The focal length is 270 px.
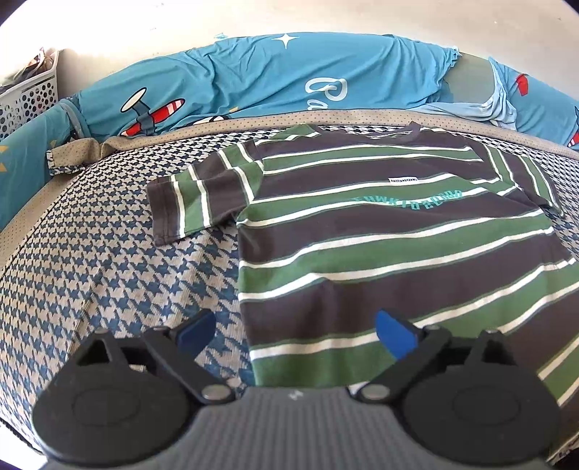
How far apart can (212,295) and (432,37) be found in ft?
2.090

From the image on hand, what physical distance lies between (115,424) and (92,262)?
269mm

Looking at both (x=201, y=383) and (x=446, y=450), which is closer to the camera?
(x=446, y=450)

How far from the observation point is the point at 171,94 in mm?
430

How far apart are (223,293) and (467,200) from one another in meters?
0.281

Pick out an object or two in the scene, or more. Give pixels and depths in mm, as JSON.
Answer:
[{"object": "bed", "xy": [108, 253], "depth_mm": 243}, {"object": "shirt", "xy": [380, 253], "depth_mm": 218}]

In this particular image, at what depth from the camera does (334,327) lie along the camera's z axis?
0.553 feet

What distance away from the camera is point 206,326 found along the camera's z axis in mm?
134

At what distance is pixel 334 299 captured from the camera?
0.181 meters

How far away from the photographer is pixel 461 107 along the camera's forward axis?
407mm

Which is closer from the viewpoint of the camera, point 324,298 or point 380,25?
point 324,298

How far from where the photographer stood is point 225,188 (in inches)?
11.53

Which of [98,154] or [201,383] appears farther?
[98,154]

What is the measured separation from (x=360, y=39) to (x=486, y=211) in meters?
0.387

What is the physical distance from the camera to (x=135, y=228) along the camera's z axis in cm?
27.3

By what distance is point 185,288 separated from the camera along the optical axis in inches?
7.97

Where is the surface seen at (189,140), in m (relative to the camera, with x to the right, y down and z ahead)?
(-0.191, -0.196, 0.431)

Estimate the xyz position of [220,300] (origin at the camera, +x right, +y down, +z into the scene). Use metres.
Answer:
(-0.058, 0.040, 0.202)
